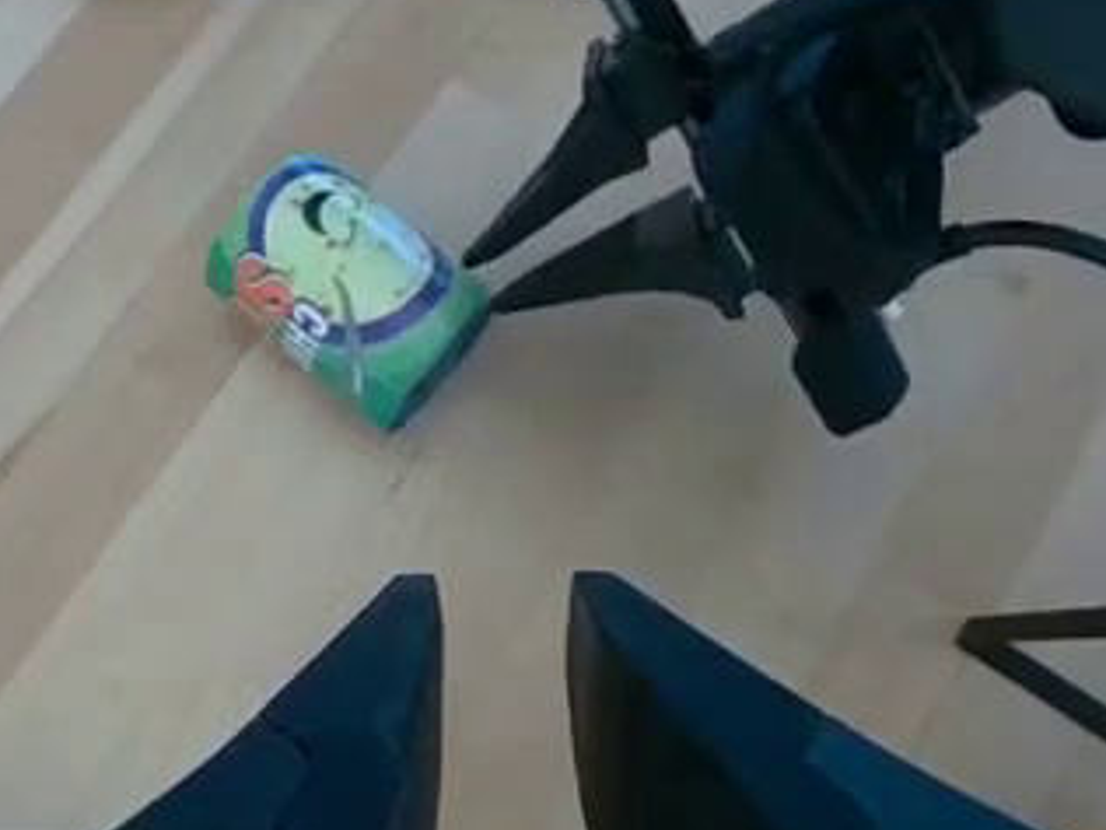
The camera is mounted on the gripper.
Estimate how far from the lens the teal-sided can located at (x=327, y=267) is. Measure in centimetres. The teal-sided can located at (x=327, y=267) sits about 37.6 cm away.
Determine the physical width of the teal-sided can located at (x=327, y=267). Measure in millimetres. Somewhere near 59 mm.
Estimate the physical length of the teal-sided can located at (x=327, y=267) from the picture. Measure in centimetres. Around 8.8 cm, longest side.
